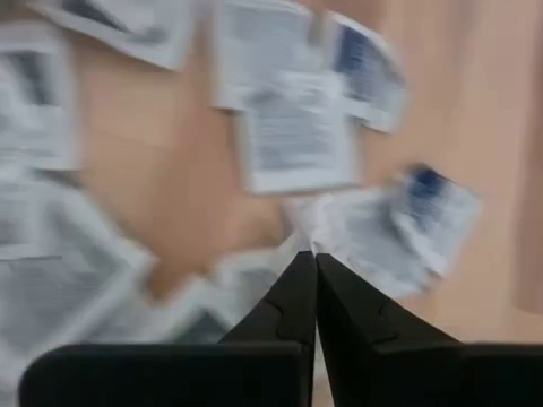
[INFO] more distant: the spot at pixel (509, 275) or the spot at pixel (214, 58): spot at pixel (509, 275)
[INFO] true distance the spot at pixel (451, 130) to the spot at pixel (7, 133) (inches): 8
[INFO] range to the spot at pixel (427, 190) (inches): 7
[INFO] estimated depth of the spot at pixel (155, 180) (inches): 6
